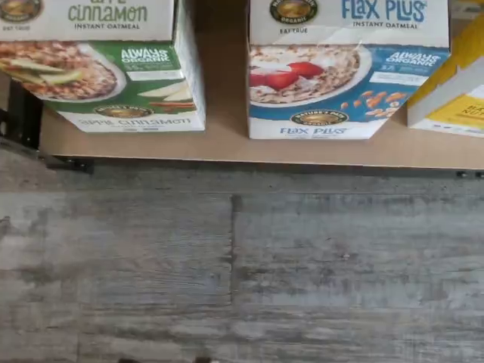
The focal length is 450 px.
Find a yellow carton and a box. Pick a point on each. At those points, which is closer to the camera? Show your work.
Yellow carton: pixel (448, 105), depth ≈ 38.7 cm
Box: pixel (335, 66), depth ≈ 30.5 cm
Depths: 30.5 < 38.7
Closer to the camera: box
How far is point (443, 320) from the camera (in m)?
0.53
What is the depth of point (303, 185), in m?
0.55
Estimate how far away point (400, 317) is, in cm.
53.5
